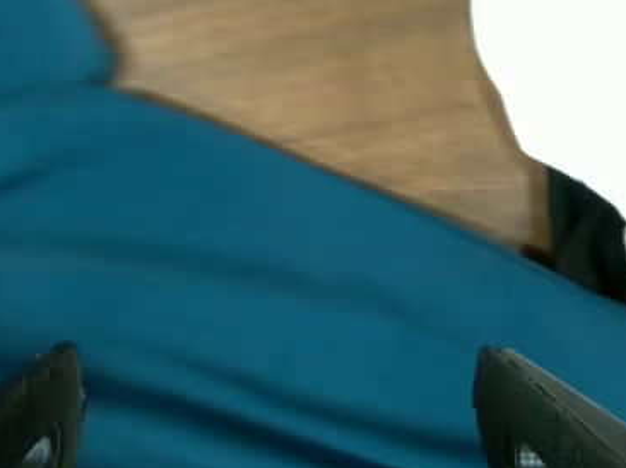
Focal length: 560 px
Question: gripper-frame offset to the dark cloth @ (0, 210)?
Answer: left: 18.7 cm / down: 10.1 cm / forward: 23.6 cm

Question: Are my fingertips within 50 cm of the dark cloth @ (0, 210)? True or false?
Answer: true

